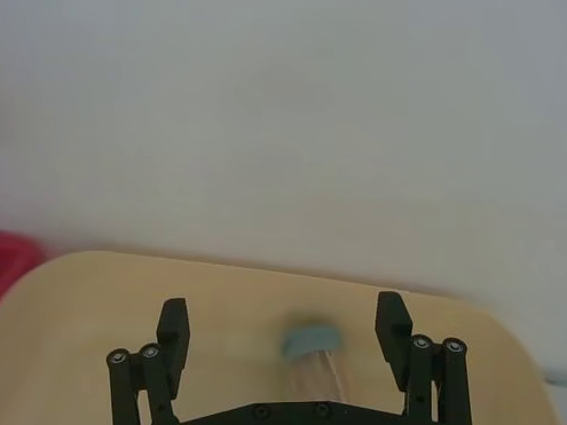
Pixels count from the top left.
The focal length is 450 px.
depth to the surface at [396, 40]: 8.8 inches
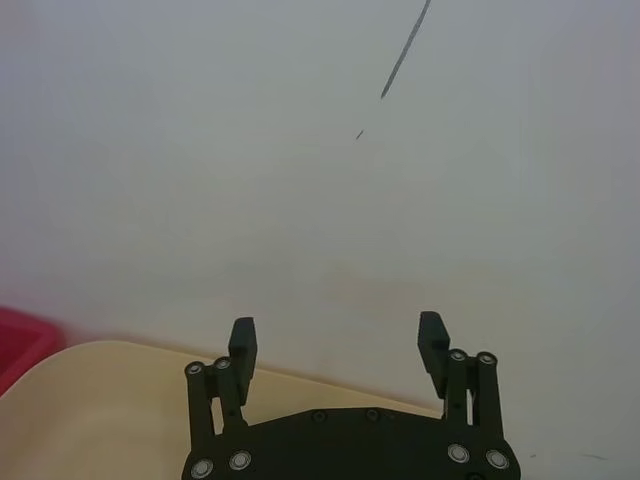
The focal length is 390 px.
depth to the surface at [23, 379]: 10.5 inches
